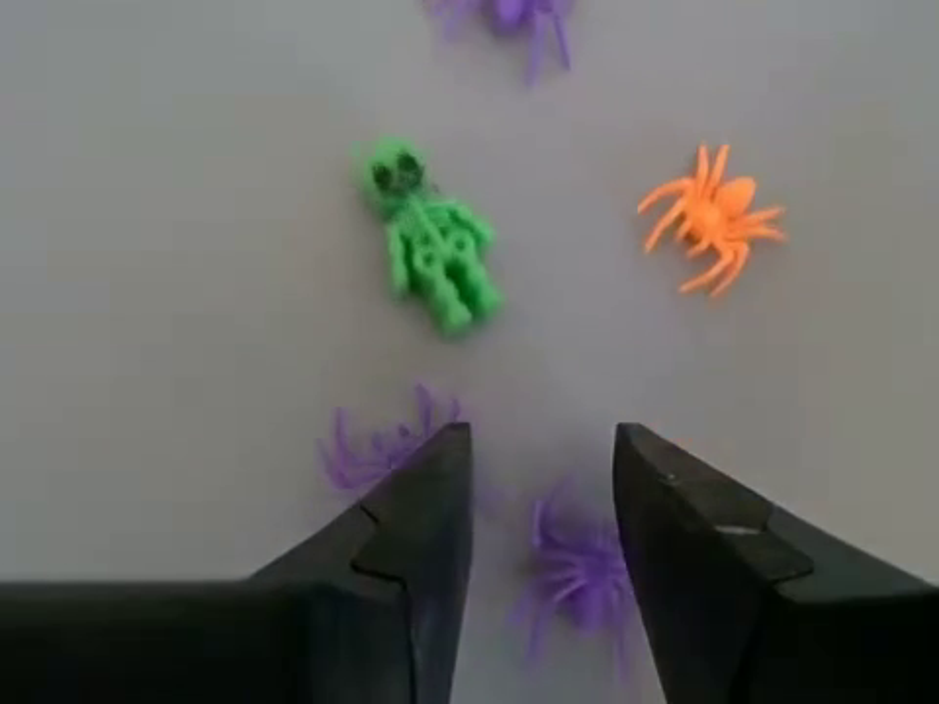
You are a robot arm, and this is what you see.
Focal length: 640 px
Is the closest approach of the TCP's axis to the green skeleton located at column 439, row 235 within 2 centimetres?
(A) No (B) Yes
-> (A)
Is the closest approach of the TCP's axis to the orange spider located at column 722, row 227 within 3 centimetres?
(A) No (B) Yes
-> (A)
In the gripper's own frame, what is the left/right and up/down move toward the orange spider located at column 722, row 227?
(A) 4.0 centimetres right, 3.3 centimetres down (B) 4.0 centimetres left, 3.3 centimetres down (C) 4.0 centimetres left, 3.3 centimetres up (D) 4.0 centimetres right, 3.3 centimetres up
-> (D)
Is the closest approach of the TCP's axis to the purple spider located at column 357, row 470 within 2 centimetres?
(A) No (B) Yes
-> (A)
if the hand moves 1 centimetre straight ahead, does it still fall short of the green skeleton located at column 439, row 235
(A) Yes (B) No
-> (A)
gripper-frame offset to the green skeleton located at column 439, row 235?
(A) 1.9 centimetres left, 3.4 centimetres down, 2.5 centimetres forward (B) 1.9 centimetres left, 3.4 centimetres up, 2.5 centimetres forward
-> (B)
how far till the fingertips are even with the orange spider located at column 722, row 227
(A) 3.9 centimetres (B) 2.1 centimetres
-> (A)
